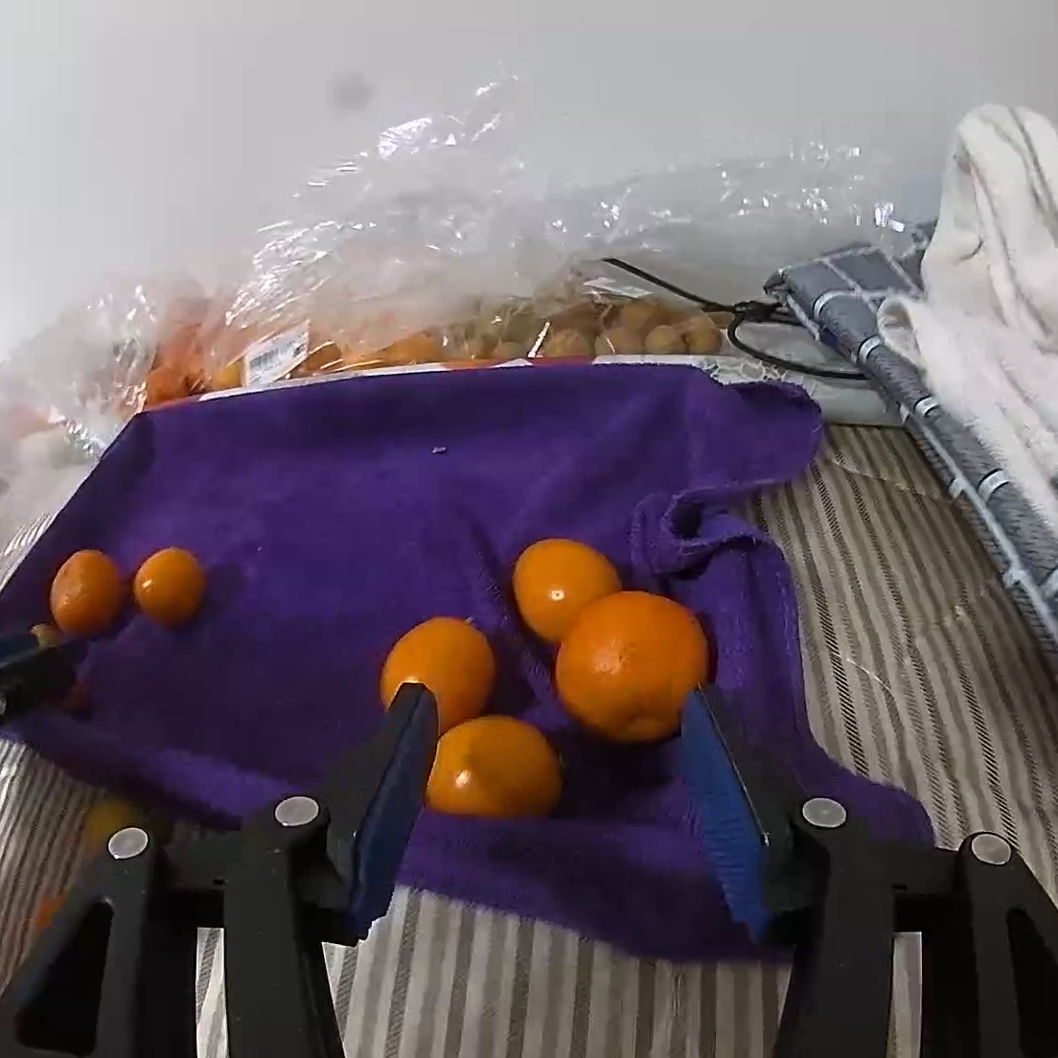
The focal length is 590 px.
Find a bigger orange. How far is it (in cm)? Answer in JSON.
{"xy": [630, 664], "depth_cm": 14.2}
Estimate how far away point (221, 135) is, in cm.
31.0
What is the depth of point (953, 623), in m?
0.182
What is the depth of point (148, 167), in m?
0.319
